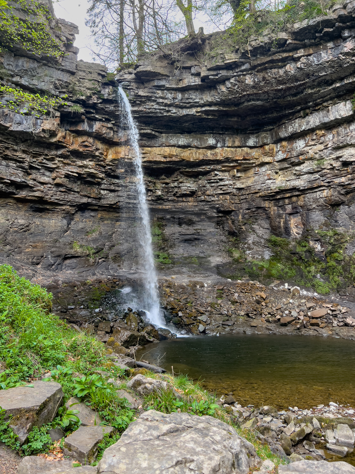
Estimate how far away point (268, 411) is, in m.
5.37
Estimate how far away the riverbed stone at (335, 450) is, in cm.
416.8
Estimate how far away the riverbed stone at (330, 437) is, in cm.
448.8
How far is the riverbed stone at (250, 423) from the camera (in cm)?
468.4
